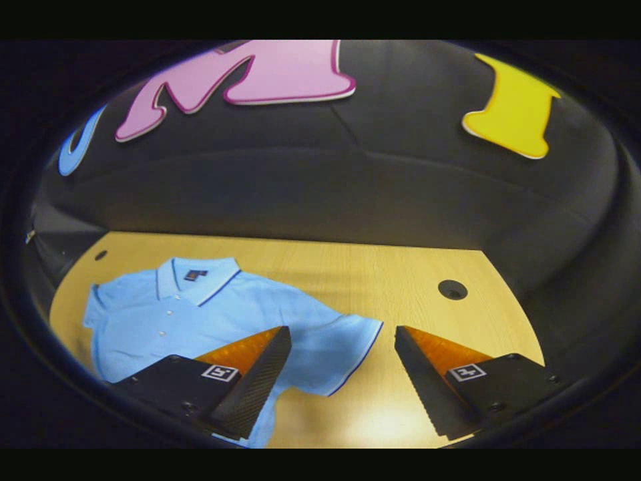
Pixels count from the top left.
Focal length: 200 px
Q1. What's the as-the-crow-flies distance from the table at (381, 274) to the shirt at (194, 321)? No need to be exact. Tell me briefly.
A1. 307 mm

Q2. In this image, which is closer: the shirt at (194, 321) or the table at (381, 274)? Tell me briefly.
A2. The shirt.

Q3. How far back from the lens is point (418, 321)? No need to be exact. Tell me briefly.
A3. Roughly 232 mm from the viewpoint.

